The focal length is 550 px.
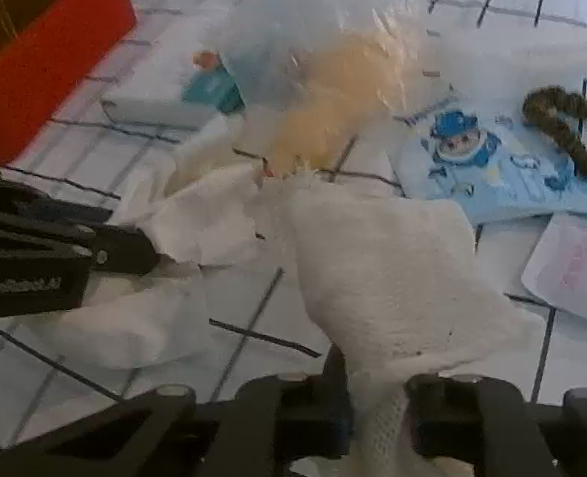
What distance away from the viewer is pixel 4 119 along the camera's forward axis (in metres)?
0.320

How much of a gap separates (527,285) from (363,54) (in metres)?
0.151

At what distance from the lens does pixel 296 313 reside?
0.746 feet

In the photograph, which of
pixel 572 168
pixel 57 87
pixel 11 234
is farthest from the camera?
pixel 57 87

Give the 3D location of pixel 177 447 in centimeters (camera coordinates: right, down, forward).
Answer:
(-1.8, 3.1, 7.8)

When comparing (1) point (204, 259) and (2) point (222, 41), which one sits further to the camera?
(2) point (222, 41)

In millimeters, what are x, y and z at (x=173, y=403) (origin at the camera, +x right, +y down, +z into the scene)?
(-20, 27, 86)

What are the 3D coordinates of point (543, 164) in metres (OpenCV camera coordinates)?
(0.121, -0.036, 0.247)

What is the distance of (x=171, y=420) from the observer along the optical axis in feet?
0.261

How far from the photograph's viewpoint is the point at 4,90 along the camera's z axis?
1.030 ft

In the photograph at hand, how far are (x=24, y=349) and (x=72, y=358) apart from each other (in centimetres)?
3.2

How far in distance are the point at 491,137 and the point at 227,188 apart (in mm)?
131

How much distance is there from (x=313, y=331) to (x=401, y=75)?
15.5 cm

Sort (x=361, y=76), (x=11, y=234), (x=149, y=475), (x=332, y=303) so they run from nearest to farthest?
(x=149, y=475) → (x=332, y=303) → (x=11, y=234) → (x=361, y=76)

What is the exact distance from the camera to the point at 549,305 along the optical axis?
20.5 cm

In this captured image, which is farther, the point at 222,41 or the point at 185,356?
the point at 222,41

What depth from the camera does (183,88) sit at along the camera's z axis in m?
0.311

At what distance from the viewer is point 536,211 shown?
0.229 meters

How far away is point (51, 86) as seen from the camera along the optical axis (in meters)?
0.354

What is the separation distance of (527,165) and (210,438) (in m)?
0.215

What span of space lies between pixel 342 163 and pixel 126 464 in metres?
0.226

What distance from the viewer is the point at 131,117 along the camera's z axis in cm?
32.7

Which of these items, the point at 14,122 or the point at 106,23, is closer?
the point at 14,122
